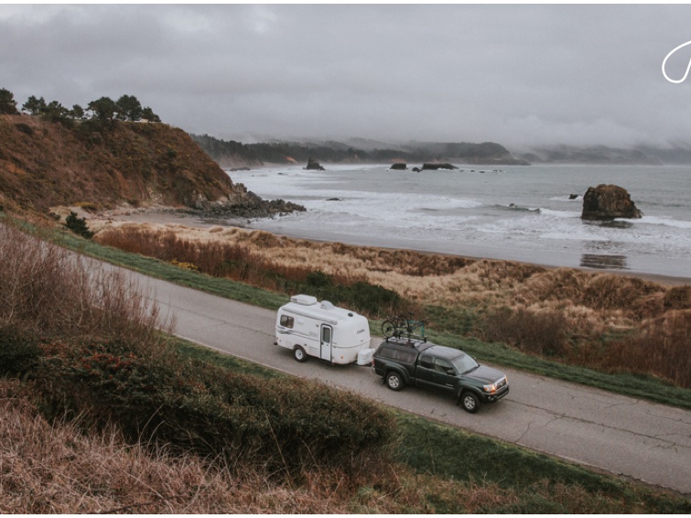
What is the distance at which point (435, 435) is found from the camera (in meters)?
10.5

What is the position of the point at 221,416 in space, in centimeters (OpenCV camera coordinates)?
(-165, 210, 751)

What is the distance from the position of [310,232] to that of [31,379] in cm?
4300

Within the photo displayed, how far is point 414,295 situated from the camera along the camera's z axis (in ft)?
80.3

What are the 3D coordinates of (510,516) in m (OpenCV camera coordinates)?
(2.01, 3.14, 6.74)

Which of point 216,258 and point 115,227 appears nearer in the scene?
point 216,258

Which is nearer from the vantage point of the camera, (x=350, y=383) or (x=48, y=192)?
(x=350, y=383)

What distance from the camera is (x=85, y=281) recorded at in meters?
11.9

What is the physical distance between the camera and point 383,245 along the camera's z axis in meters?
42.6

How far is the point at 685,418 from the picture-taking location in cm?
1129

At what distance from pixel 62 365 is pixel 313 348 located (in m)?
6.63

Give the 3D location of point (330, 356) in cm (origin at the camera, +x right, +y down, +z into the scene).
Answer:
(-35, 239, 1373)

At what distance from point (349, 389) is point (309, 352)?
198cm

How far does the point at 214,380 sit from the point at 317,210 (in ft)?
209

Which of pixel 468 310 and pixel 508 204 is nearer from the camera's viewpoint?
pixel 468 310

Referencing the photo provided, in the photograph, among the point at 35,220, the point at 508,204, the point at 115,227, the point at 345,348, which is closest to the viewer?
the point at 345,348

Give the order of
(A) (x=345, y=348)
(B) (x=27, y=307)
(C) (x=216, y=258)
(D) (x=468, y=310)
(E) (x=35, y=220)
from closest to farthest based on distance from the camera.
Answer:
(B) (x=27, y=307) < (A) (x=345, y=348) < (E) (x=35, y=220) < (D) (x=468, y=310) < (C) (x=216, y=258)

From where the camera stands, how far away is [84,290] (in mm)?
11704

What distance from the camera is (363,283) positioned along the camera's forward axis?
76.2ft

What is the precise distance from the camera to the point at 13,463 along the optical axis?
260 inches

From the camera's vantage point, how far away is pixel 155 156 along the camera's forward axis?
80.9 m

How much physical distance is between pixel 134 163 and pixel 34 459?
7614cm

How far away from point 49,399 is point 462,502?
21.0 feet
